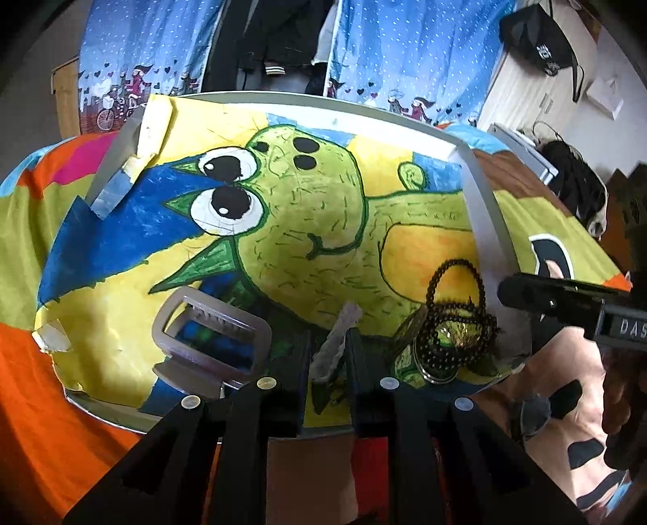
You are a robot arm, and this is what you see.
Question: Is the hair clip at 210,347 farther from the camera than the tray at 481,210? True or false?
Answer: false

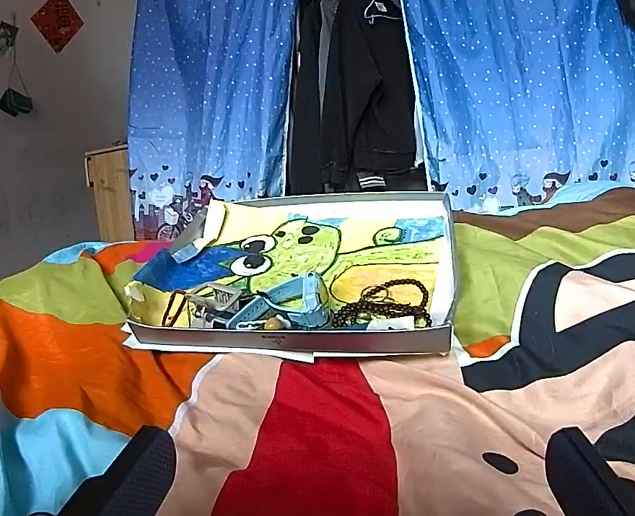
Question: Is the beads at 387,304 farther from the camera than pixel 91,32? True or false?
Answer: false

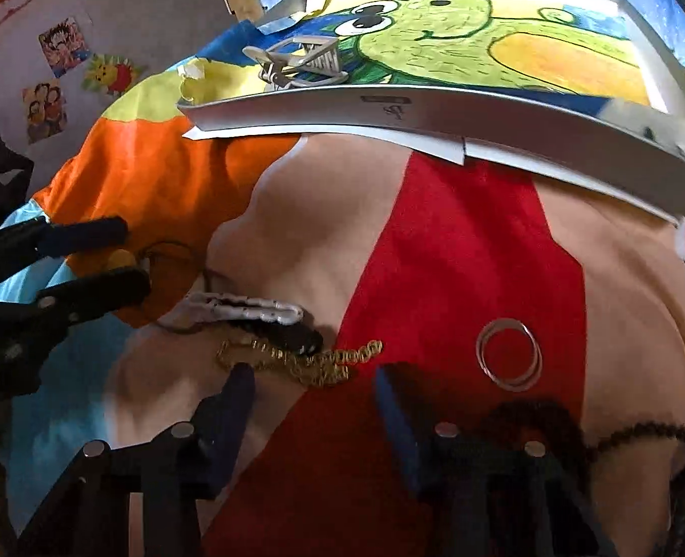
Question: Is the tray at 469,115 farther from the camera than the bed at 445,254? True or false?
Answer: false

